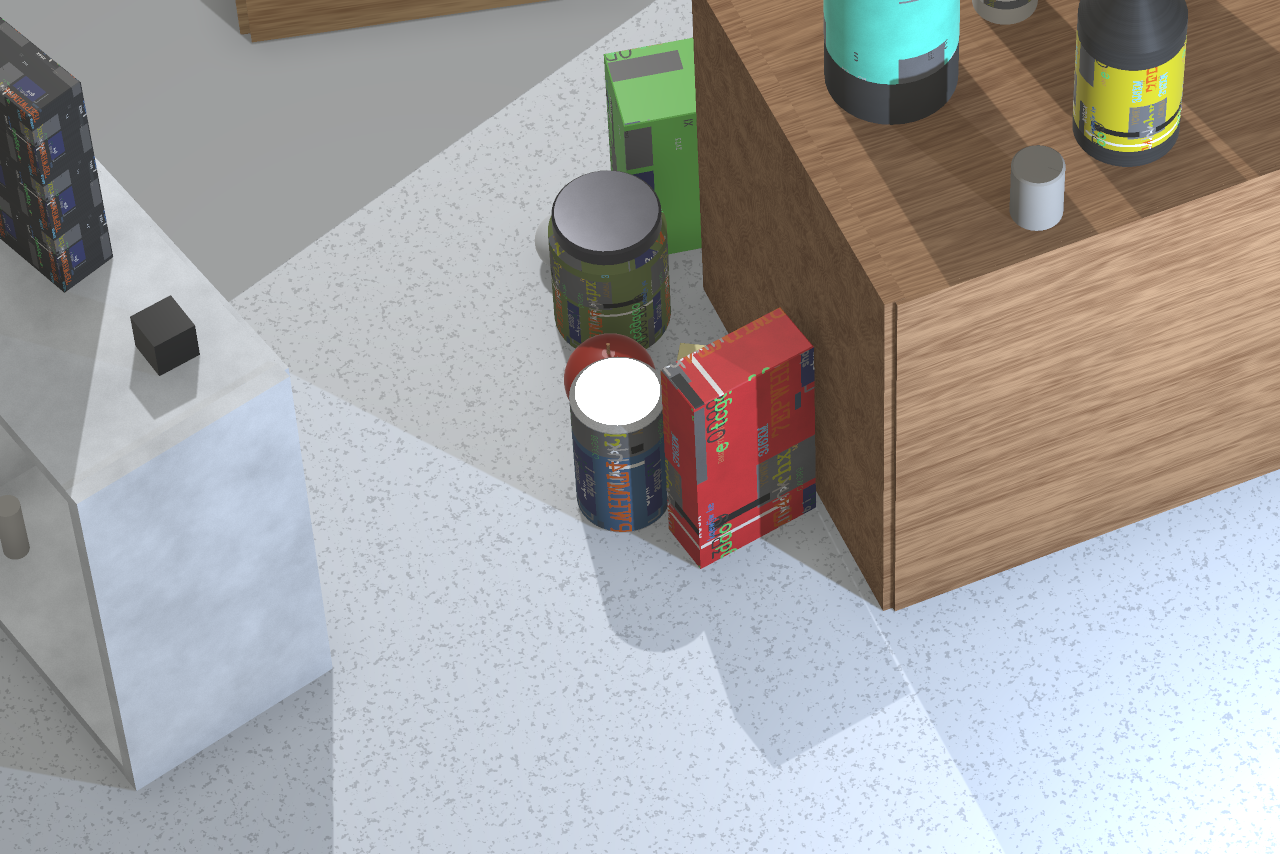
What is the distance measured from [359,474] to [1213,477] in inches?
23.49

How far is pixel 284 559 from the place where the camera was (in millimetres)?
3351

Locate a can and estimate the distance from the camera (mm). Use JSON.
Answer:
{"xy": [619, 444], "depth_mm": 3452}

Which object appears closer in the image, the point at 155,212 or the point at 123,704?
the point at 123,704

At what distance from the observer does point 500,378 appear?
3.624 m

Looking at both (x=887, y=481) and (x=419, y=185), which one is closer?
(x=887, y=481)

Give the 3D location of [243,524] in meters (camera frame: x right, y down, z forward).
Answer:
(-0.257, 0.063, 3.294)

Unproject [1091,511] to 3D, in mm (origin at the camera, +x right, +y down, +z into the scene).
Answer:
(310, 58, 3495)

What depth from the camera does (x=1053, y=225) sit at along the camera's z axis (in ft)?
10.676

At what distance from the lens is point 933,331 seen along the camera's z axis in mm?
3259

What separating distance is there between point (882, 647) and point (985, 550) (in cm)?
9.7

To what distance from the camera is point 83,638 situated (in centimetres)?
348.4

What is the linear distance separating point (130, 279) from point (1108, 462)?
0.682 m

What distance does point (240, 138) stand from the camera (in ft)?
15.671

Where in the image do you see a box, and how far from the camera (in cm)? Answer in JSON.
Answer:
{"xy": [739, 437], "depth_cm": 342.6}

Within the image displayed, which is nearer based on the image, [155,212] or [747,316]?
[747,316]

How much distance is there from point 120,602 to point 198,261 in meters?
1.451

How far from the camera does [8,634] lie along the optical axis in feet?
11.475

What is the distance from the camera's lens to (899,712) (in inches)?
135.40
